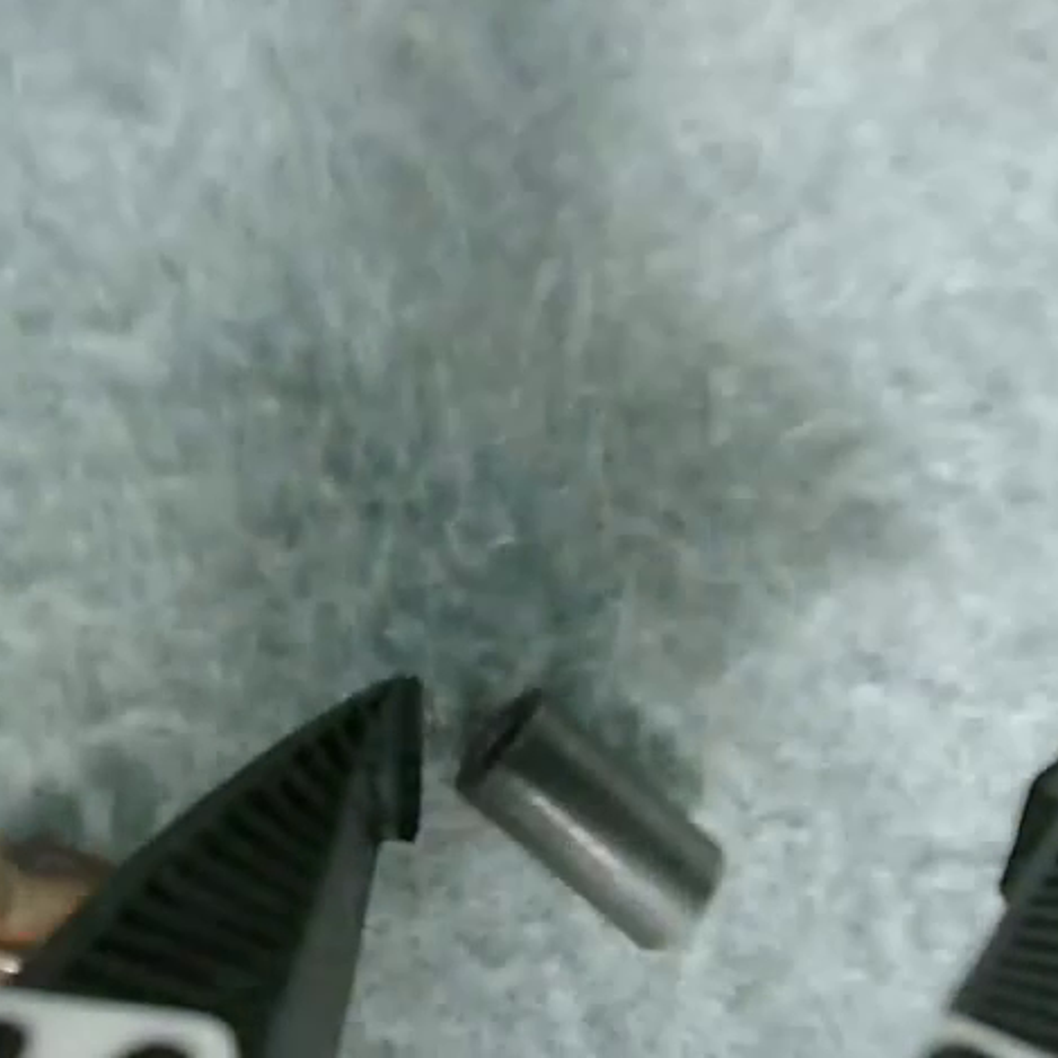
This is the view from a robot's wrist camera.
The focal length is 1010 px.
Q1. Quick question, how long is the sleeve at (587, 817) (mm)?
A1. 37 mm or so.

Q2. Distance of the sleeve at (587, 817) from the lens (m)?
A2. Roughly 0.129 m.

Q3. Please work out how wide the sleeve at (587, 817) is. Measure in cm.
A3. 1.7 cm, roughly.

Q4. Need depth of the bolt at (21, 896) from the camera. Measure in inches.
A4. That's 4.5 in.

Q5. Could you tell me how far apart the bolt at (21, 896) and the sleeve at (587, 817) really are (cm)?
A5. Best guess: 6.6 cm.

